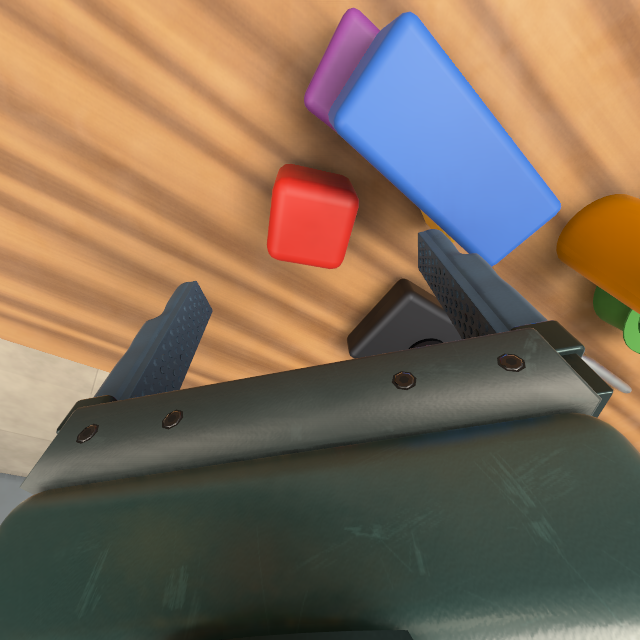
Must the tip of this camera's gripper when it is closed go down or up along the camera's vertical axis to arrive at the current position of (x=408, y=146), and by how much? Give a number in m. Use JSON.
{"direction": "up", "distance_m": 0.059}

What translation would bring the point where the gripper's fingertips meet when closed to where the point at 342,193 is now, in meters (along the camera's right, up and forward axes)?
(0.021, 0.060, 0.044)

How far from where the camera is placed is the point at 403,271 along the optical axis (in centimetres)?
29.7

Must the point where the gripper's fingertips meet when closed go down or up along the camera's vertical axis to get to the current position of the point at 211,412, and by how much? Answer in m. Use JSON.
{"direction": "down", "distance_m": 0.043}

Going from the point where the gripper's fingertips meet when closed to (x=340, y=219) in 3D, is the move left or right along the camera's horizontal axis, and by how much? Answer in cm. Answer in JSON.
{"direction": "right", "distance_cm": 2.0}

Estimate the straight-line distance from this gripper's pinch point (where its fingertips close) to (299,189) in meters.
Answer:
0.072

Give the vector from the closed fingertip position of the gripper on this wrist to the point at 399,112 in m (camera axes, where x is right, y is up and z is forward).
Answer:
(0.042, 0.070, -0.018)

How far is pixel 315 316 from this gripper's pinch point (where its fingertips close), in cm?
17.8

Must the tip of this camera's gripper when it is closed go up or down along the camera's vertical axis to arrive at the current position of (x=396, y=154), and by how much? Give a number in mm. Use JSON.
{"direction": "up", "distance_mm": 56}

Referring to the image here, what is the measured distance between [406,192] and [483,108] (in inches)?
1.80

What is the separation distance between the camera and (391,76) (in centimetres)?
12.4

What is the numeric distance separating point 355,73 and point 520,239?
0.416 feet

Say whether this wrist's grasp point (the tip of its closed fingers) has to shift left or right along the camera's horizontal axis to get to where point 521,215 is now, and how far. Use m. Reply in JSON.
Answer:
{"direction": "right", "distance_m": 0.118}

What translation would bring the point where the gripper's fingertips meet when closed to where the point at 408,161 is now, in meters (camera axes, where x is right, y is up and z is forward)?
(0.050, 0.054, -0.006)

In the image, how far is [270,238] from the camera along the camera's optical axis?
0.212 meters

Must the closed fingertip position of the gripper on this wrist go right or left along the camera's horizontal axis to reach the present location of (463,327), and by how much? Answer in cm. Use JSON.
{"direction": "right", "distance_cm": 5.6}

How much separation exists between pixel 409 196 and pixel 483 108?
4.6 cm

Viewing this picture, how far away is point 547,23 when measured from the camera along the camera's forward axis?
18.9cm

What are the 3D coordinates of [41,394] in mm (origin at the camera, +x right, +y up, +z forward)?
(-1467, -392, 1558)

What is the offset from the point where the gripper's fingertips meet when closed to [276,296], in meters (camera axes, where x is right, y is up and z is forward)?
(-0.039, 0.001, 0.158)
